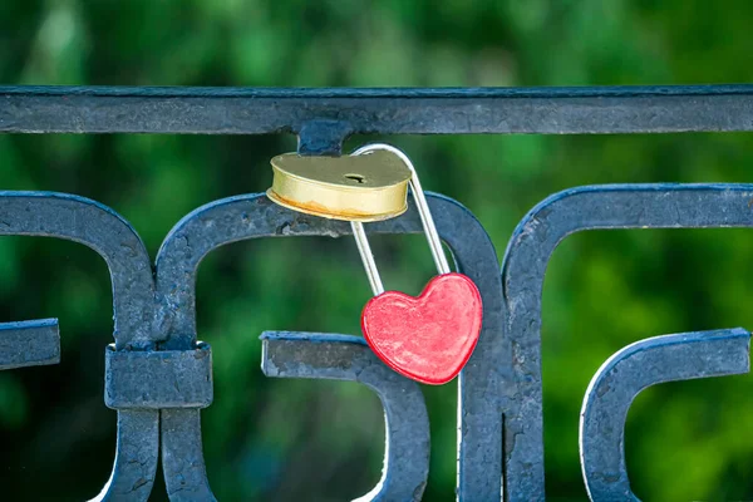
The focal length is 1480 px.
Relative to the camera, the gold padlock at (341,185) sits at a depth of 51.8 centimeters.
The straight-line distance between the metal shackle loop at (421,212) and the red heart-shaped padlock at (426,328) is 4.3 centimeters.
Along the camera's viewing axis, the metal shackle loop is 55.1 centimeters out.
Seen from the camera, the red heart-shaped padlock at (426,328) lies at a depth of 54.4 centimeters.
The distance from the camera to the surface at (106,217) is 55.6 centimeters.
